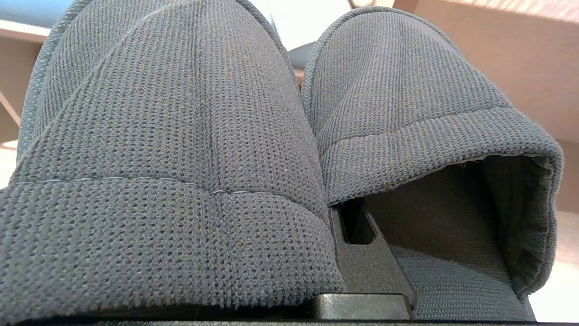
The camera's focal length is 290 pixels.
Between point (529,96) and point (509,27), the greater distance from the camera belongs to point (529,96).
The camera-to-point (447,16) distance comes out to 92.9 cm.
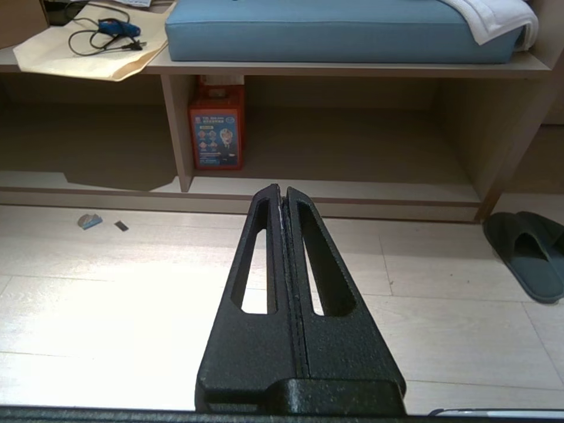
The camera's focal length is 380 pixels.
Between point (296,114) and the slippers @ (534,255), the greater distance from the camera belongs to point (296,114).
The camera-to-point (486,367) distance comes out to 79.8 cm.
